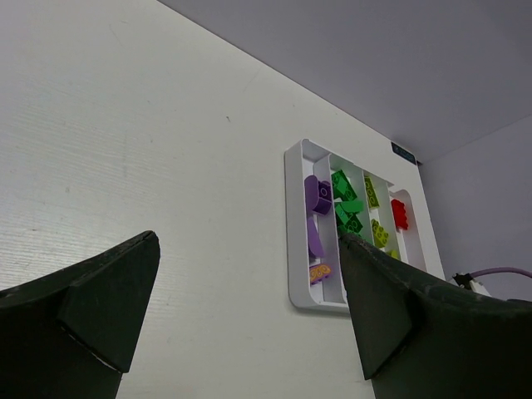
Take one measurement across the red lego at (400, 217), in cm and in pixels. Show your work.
Real size ~ 6.0 cm
Opposite edges: (397, 201), (402, 228)
Size in the image = sqrt((402 - 397)**2 + (228 - 201)**2) = 27 px
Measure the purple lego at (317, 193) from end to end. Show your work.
Real size ~ 5.3 cm
Opposite edges: (317, 180), (319, 213)
Size in the image = sqrt((319 - 317)**2 + (213 - 180)**2) = 33 px
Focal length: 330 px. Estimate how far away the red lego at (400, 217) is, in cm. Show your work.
Distance from the camera = focal length * real size / size in the image = 330 * 6.0 / 27 = 73.3 cm
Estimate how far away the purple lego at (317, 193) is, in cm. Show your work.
Distance from the camera = focal length * real size / size in the image = 330 * 5.3 / 33 = 53.0 cm
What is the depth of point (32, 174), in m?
0.324
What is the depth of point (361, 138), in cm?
74.5
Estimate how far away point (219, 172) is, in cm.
46.6
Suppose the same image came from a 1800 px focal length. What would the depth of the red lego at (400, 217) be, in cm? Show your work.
Distance from the camera = focal length * real size / size in the image = 1800 * 6.0 / 27 = 400.0 cm
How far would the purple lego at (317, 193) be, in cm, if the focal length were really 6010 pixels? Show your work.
Distance from the camera = focal length * real size / size in the image = 6010 * 5.3 / 33 = 965.2 cm
